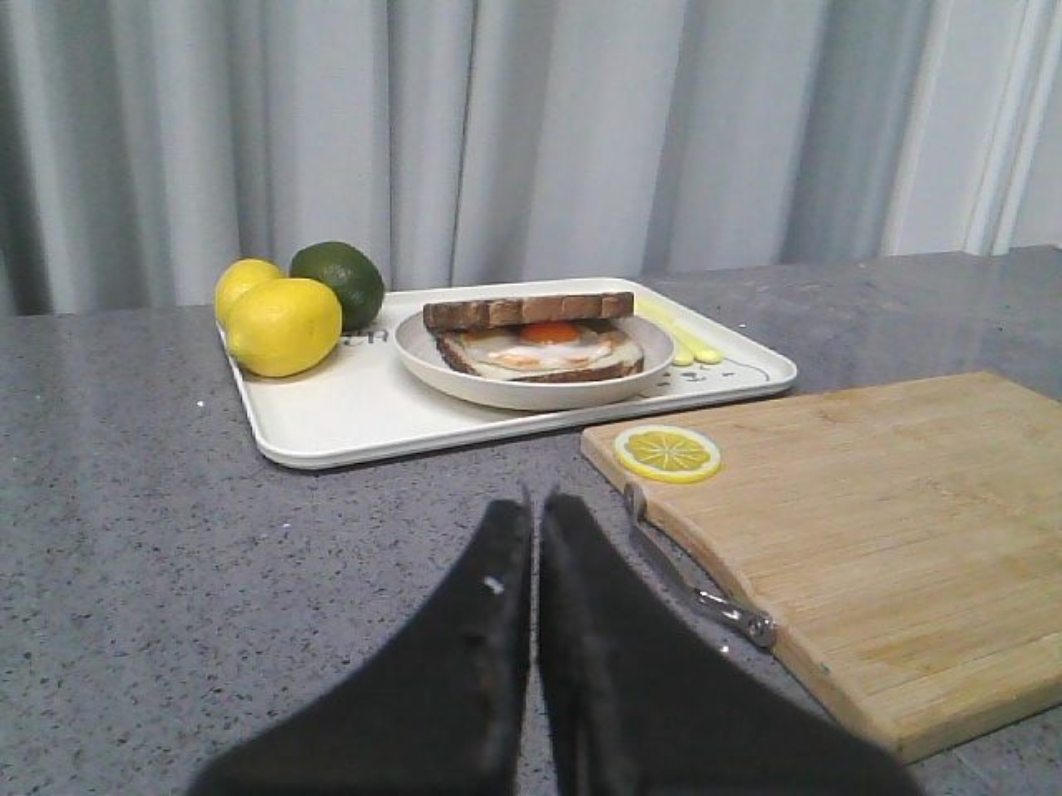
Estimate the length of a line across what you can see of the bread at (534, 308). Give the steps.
Physical size ≈ 14.8 cm
Endpoints: (423, 318), (633, 301)
Size in pixels = sqrt((633 - 423)^2 + (318 - 301)^2) = 211 px
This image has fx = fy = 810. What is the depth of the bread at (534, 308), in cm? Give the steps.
Depth = focal length * physical size / size in pixels = 810 * 14.8 / 211 = 56.8 cm
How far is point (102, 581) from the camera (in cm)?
34.9
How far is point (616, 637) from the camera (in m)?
0.079
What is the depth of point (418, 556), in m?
0.377
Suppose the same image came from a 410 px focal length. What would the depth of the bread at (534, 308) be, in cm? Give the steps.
Depth = focal length * physical size / size in pixels = 410 * 14.8 / 211 = 28.8 cm
